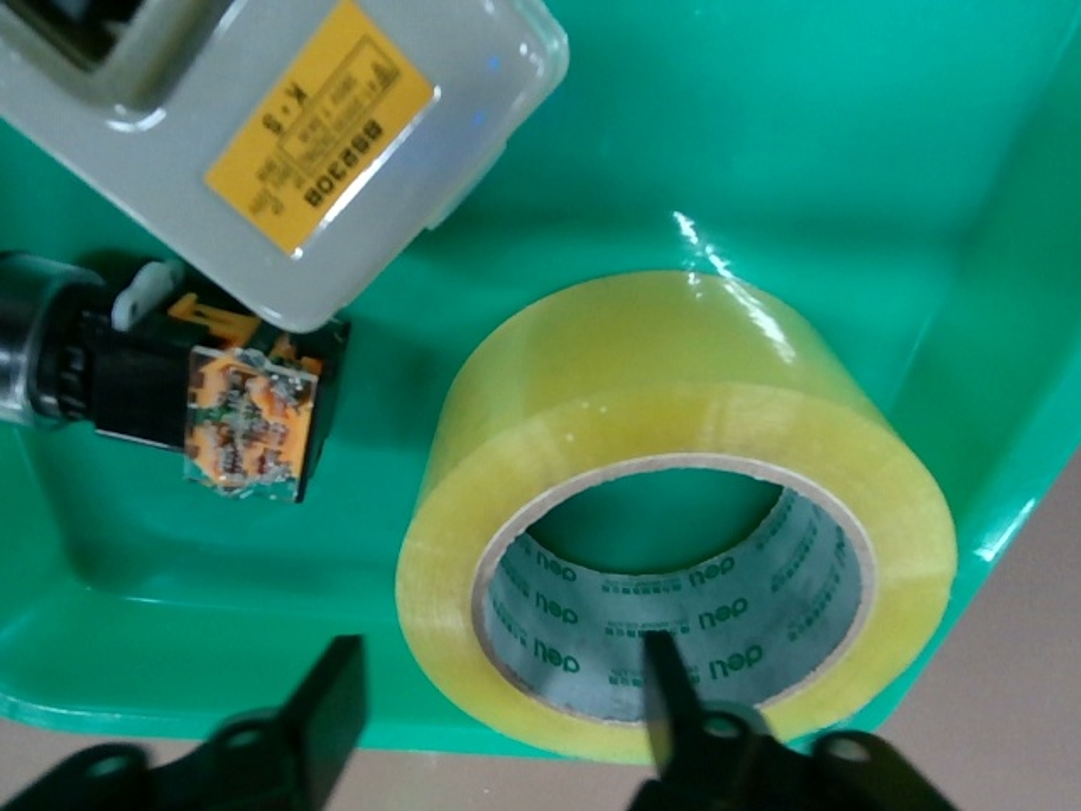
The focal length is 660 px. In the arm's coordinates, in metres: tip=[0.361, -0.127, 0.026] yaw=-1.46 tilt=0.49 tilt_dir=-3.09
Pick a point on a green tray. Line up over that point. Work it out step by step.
Green tray: at (811, 136)
Going straight down, the gripper lands at: (504, 660)
Gap right in the picture ≈ 0.064 m
Gap up in the picture ≈ 0.117 m
Picture right, in the arm's axes = (cos(yaw), sin(yaw)) = (cos(-1.46), sin(-1.46)) = (0.111, -0.994)
Picture up, in the arm's axes = (-sin(yaw), cos(yaw)) = (0.994, 0.111)
Move = gap right * picture right + gap up * picture up = 0.064 * (0.111, -0.994) + 0.117 * (0.994, 0.111) = (0.123, -0.051) m
Goal = tip + move = (0.361, -0.127) + (0.123, -0.051) = (0.484, -0.178) m
Distance to move = sqrt(0.123^2 + (-0.051)^2) = 0.133 m
Lined up before the move (within 0.02 m)? 0.133 >= 0.02, so no
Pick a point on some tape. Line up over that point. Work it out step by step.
Tape: at (678, 362)
Going straight down, the gripper lands at: (504, 660)
Gap right in the picture ≈ 0.034 m
Gap up in the picture ≈ 0.090 m
Picture right, in the arm's axes = (cos(yaw), sin(yaw)) = (cos(-1.46), sin(-1.46)) = (0.111, -0.994)
Picture up, in the arm's axes = (-sin(yaw), cos(yaw)) = (0.994, 0.111)
Move = gap right * picture right + gap up * picture up = 0.034 * (0.111, -0.994) + 0.090 * (0.994, 0.111) = (0.093, -0.024) m
Goal = tip + move = (0.361, -0.127) + (0.093, -0.024) = (0.454, -0.151) m
Distance to move = sqrt(0.093^2 + (-0.024)^2) = 0.096 m
Lined up before the move (within 0.02 m)? 0.096 >= 0.02, so no
